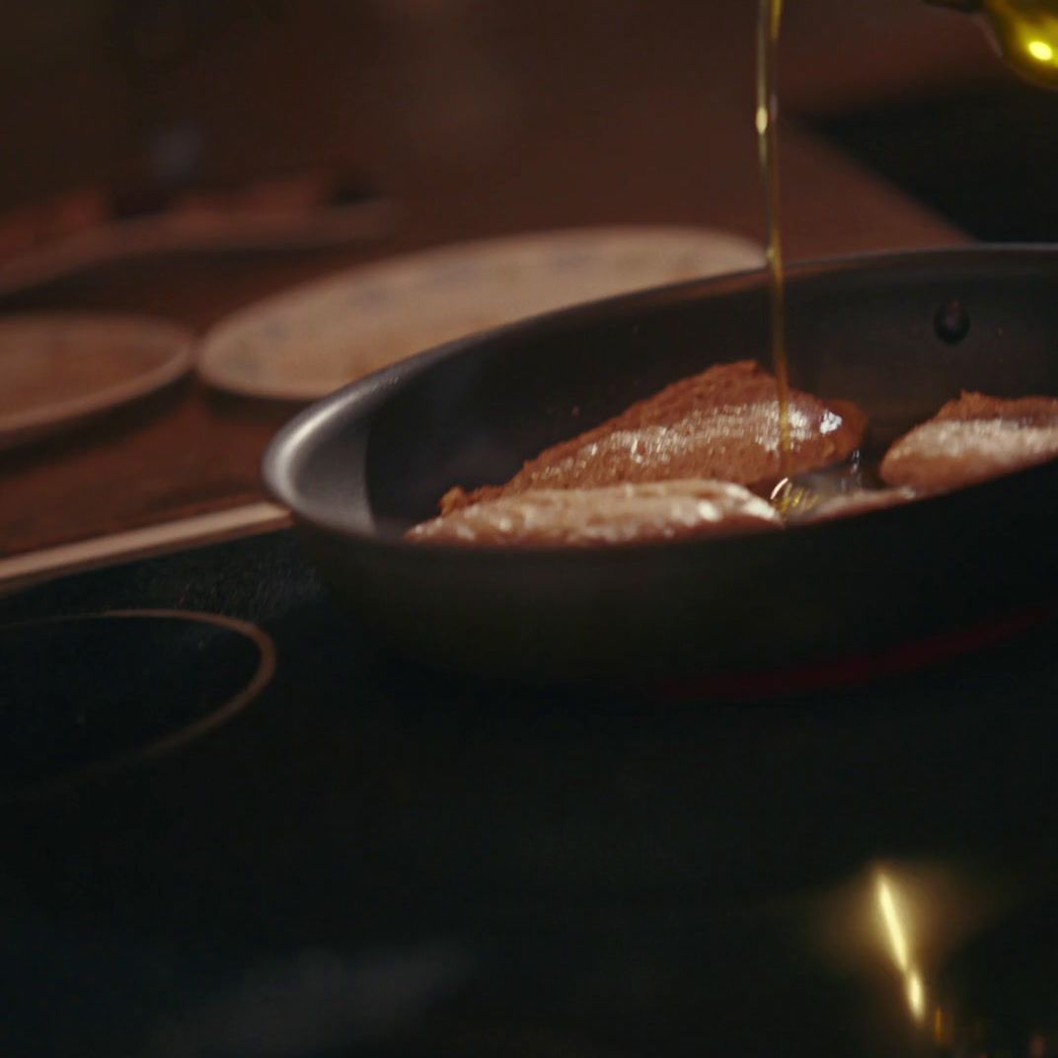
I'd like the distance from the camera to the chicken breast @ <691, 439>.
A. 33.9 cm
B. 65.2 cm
B. 65.2 cm

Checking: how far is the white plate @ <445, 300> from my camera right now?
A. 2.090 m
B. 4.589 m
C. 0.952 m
C. 0.952 m

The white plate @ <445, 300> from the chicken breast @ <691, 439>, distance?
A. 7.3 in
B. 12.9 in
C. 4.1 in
B. 12.9 in

